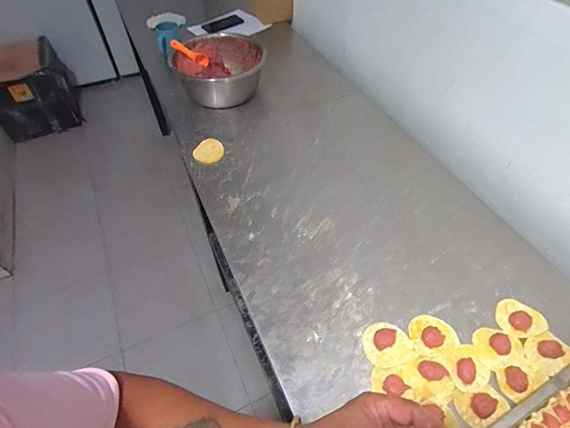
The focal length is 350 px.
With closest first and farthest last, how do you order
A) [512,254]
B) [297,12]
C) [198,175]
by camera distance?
[512,254] < [198,175] < [297,12]

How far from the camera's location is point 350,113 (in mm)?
1040

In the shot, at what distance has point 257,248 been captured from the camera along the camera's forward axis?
776 mm

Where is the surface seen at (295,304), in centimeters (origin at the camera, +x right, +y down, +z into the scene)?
(2.0, 17.5, 68.6)

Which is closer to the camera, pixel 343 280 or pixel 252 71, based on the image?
pixel 343 280

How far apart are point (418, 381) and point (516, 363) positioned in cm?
17.8

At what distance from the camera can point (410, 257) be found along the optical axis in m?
0.75

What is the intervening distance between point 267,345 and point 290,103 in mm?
751

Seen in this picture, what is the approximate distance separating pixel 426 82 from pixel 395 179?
56.1cm

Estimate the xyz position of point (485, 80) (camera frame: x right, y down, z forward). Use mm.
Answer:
(656, -437, 1158)

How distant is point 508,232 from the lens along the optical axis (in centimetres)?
81.0

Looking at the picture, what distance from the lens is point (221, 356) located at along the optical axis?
151.4 cm

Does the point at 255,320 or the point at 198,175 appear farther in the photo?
the point at 198,175

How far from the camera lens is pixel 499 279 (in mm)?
718

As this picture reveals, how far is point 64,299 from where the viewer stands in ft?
5.74

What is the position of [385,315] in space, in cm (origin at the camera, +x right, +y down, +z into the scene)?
(19.1, 19.2, 67.4)

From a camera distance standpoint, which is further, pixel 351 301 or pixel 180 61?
pixel 180 61

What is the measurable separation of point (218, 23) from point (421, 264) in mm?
1404

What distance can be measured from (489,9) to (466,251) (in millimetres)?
856

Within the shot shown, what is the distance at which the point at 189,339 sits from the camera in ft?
5.00

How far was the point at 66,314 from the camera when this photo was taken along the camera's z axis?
1.77 m

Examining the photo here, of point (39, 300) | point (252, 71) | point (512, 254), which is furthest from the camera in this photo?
point (39, 300)

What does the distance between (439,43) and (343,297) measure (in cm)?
100.3
